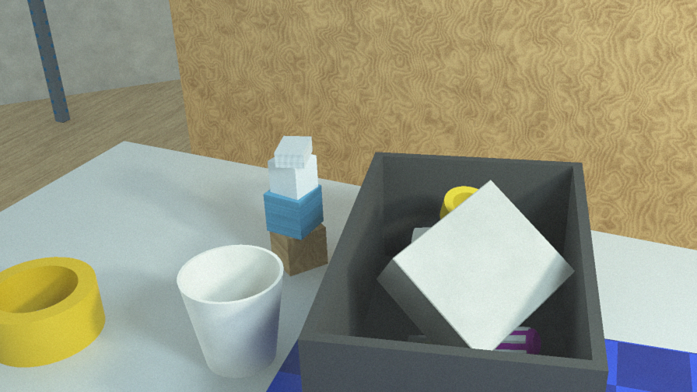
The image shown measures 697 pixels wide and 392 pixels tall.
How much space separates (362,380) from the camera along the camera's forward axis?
527mm

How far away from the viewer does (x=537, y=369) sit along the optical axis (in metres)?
0.493

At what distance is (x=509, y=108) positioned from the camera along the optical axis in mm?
1014

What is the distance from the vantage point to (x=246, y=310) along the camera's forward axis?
0.626 meters

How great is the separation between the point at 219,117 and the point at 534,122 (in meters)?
0.506

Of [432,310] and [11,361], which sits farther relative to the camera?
[11,361]

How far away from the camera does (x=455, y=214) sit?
2.039 feet

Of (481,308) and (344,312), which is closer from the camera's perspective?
(481,308)

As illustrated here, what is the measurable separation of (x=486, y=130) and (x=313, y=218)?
35.2cm

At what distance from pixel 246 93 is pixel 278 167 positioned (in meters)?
0.470

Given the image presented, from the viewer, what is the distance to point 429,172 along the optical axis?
76.8cm

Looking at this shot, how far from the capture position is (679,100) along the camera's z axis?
0.914 meters

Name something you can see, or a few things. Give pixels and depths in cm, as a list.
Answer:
- block (293, 152): 74.6 cm
- cup (238, 323): 63.1 cm
- cube (293, 179): 75.7 cm

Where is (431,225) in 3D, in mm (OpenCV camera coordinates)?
(85, 31, 796)

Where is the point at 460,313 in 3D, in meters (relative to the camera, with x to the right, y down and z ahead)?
(0.084, 0.089, 0.586)

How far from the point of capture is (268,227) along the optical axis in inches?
31.39

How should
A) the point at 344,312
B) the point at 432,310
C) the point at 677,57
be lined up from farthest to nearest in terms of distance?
1. the point at 677,57
2. the point at 344,312
3. the point at 432,310

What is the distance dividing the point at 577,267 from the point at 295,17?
0.620 metres
